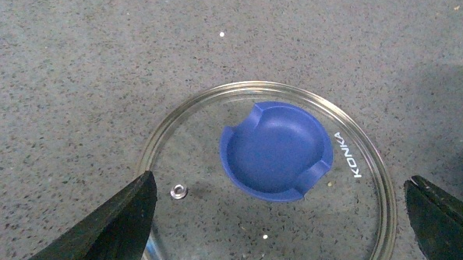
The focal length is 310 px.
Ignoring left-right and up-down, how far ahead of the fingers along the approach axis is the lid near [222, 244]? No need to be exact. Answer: 4 cm
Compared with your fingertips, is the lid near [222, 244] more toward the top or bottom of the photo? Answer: bottom
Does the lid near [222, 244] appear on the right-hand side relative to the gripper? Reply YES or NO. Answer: NO
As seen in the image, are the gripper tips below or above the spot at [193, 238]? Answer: above
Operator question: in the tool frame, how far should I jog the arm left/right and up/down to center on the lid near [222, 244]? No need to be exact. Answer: left: 2 cm and down: 8 cm
